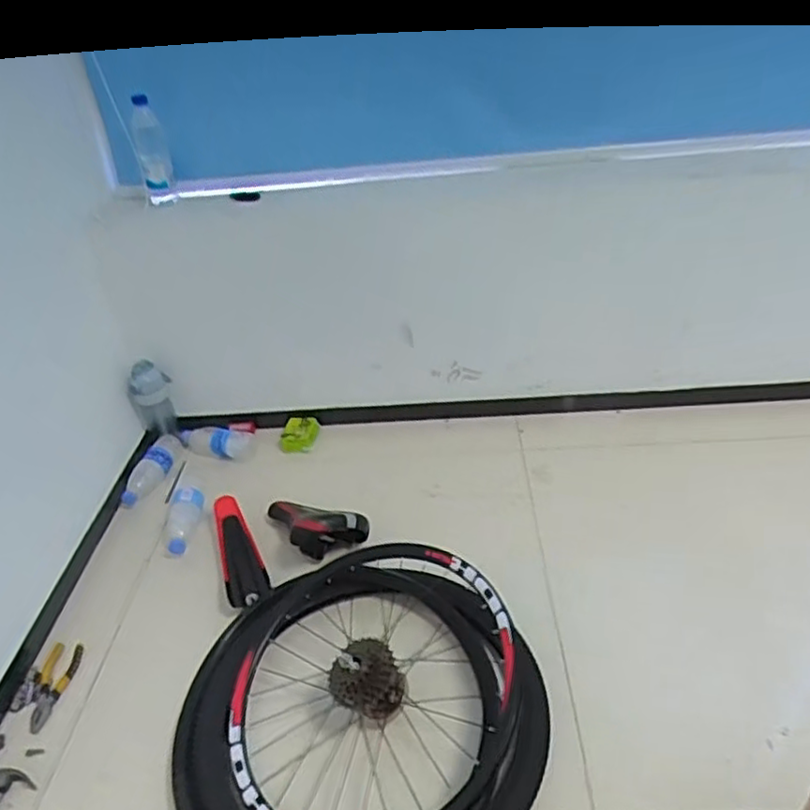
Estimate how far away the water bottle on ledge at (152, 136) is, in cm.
136.1
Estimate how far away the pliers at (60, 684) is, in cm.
112.8
